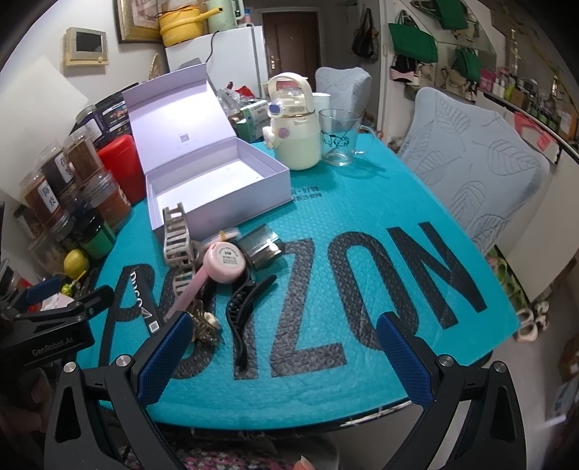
what is distance between the open lilac box at (x=217, y=181) and the black hair clip at (x=242, y=307)
Say it as you would aloud.
Thirty centimetres.

Report the depth value at the open lilac box at (x=217, y=181). Say it as you would aloud.
Forty-three centimetres.

I want to know how far the black hair clip at (x=242, y=307) is from the camera. Say it as you would aloud.
Twenty-two centimetres.

Camera distance of pixel (x=261, y=392)? Say it as you would aloud.
Seventeen centimetres.

The shiny dark case at (x=262, y=246): more than 10 centimetres from the lens or not? Yes or no?
Yes.

How long would a straight line from the shiny dark case at (x=262, y=246) to pixel (x=157, y=206) be? Say it as you would aloud.
Twenty-six centimetres.

How far is the cream flask at (x=295, y=127) to the small gold clip at (x=205, y=325)? Say it as you would aloud.
Thirty-four centimetres.

How far away from the viewer does the cream flask at (x=295, y=127) sit? Say it as you would aloud.
Thirty-five centimetres.

